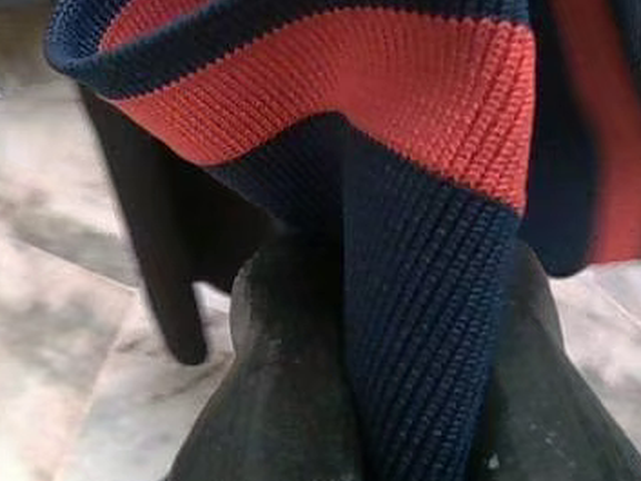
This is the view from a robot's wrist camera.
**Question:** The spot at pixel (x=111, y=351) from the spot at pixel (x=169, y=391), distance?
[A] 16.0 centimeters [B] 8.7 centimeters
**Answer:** [B] 8.7 centimeters

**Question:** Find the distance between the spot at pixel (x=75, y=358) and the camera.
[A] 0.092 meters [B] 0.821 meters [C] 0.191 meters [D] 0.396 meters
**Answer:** [B] 0.821 meters

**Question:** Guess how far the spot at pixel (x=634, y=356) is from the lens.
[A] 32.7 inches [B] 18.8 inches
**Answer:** [A] 32.7 inches

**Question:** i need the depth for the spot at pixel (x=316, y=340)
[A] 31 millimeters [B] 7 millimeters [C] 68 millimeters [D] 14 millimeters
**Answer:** [C] 68 millimeters

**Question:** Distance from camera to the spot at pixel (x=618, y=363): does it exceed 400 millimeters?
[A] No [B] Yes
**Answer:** [B] Yes

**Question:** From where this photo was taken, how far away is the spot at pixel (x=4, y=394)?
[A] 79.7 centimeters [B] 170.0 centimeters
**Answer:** [A] 79.7 centimeters

